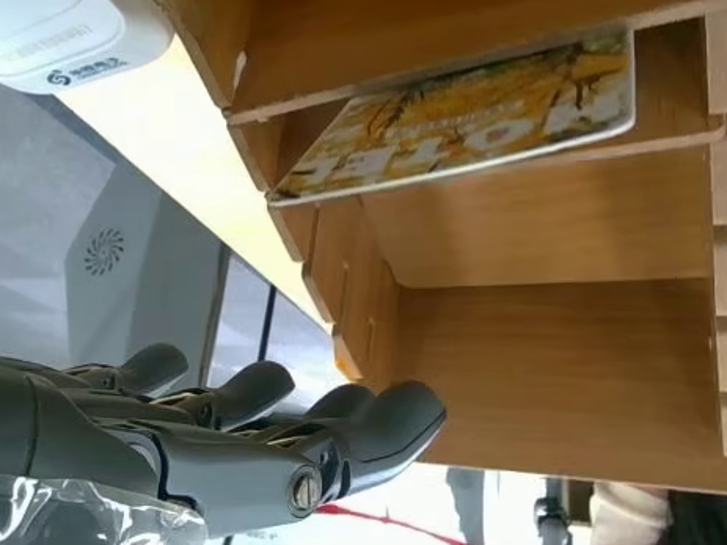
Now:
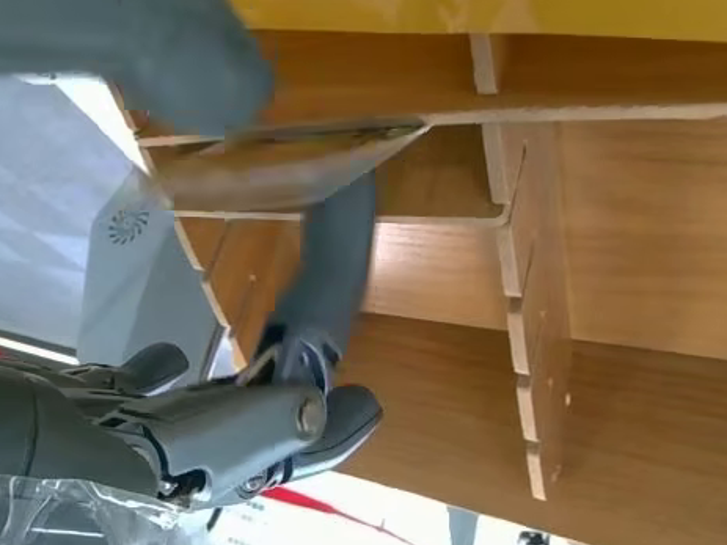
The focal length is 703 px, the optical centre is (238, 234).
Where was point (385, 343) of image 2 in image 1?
[489, 317]
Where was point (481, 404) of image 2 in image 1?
[628, 364]
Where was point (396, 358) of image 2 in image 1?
[507, 332]
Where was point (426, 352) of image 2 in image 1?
[539, 319]
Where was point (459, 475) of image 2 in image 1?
[616, 446]
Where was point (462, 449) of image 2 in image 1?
[612, 418]
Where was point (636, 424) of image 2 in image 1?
out of view
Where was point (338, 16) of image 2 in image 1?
out of view
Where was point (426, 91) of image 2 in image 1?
out of view
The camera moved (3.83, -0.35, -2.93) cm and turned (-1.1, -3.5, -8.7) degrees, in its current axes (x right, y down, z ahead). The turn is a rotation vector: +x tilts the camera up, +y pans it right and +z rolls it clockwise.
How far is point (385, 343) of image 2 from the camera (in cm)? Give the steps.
Match in image 1: (489, 317)
Lens distortion: small
Without the rotation = (489, 317) rotated by (1.1, 3.5, 8.7) degrees = (523, 346)
Shift in x = 523 - 385 = 138 px
Pixels from centre = 523 - 238 = 285 px
Depth = (focal length * move right - pixels from centre * move ahead) / shift = (703 * 3.83 - 285 * (-2.93)) / 138 = (2692.49 - (-835.05)) / 138 = 3527.54 / 138 = 25.6 cm
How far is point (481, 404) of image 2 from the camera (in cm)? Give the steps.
Match in image 1: (628, 364)
Lens distortion: small
Without the rotation = (628, 364) rotated by (1.1, 3.5, 8.7) degrees = (660, 417)
Shift in x = 660 - 481 = 179 px
Pixels from centre = 660 - 238 = 422 px
Depth = (focal length * move right - pixels from centre * move ahead) / shift = (703 * 3.83 - 422 * (-2.93)) / 179 = (2692.49 - (-1236.46)) / 179 = 3928.95 / 179 = 21.9 cm
